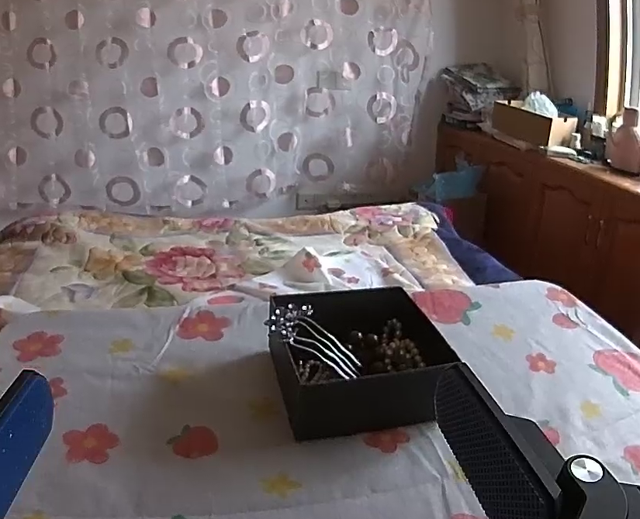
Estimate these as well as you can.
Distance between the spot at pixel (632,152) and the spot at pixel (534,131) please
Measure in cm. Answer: 43.8cm.
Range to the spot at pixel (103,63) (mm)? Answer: 1796mm.
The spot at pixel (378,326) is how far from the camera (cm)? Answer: 45.4cm.
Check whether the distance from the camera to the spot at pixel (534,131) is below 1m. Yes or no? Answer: No.
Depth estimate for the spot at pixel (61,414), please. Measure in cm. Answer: 32.8cm.
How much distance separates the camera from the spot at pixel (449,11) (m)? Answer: 2.163m.
